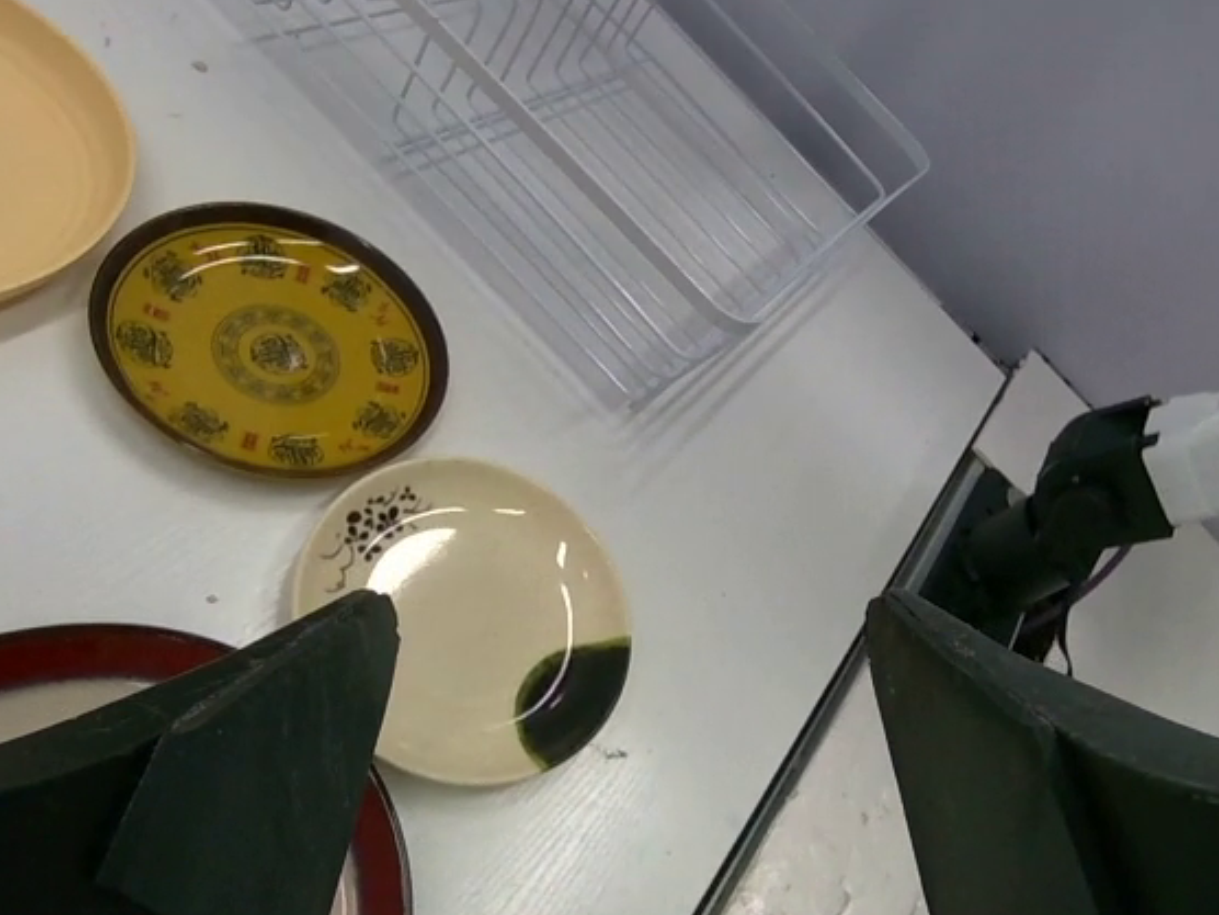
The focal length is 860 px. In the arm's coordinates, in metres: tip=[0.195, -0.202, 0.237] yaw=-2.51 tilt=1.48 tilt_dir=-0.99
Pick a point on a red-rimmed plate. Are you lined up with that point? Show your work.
Red-rimmed plate: at (27, 679)
Where the gripper would land if lowered straight down: (353, 847)
Offset right in the image ≈ -0.116 m
Offset up in the image ≈ 0.038 m
Image right, in the arm's axes = (cos(yaw), sin(yaw)) = (cos(-2.51), sin(-2.51)) = (-0.807, -0.590)
Image up, in the arm's axes = (-sin(yaw), cos(yaw)) = (0.590, -0.807)
Move = offset right × image right + offset up × image up = -0.116 × (-0.807, -0.590) + 0.038 × (0.590, -0.807) = (0.116, 0.038) m
New position = tip + move = (0.195, -0.202) + (0.116, 0.038) = (0.311, -0.164) m
Distance to move = √(0.116² + 0.038²) = 0.122 m
Lined up (within 0.02 m)? 0.122 ≥ 0.02, so no
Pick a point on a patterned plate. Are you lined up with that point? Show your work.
Patterned plate: at (255, 328)
Where the gripper would land if lowered straight down: (353, 847)
Offset right in the image ≈ -0.087 m
Offset up in the image ≈ 0.218 m
Image right, in the arm's axes = (cos(yaw), sin(yaw)) = (cos(-2.51), sin(-2.51)) = (-0.807, -0.590)
Image up, in the arm's axes = (-sin(yaw), cos(yaw)) = (0.590, -0.807)
Move = offset right × image right + offset up × image up = -0.087 × (-0.807, -0.590) + 0.218 × (0.590, -0.807) = (0.199, -0.125) m
New position = tip + move = (0.195, -0.202) + (0.199, -0.125) = (0.394, -0.327) m
Distance to move = √(0.199² + (-0.125)²) = 0.235 m
Lined up (within 0.02 m)? 0.235 ≥ 0.02, so no
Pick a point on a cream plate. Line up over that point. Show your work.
Cream plate: at (505, 589)
Where the gripper would land if lowered straight down: (353, 847)
Offset right in the image ≈ 0.047 m
Offset up in the image ≈ 0.118 m
Image right, in the arm's axes = (cos(yaw), sin(yaw)) = (cos(-2.51), sin(-2.51)) = (-0.807, -0.590)
Image up, in the arm's axes = (-sin(yaw), cos(yaw)) = (0.590, -0.807)
Move = offset right × image right + offset up × image up = 0.047 × (-0.807, -0.590) + 0.118 × (0.590, -0.807) = (0.032, -0.123) m
New position = tip + move = (0.195, -0.202) + (0.032, -0.123) = (0.227, -0.325) m
Distance to move = √(0.032² + (-0.123)²) = 0.127 m
Lined up to begin with (within 0.02 m)? 0.127 ≥ 0.02, so no
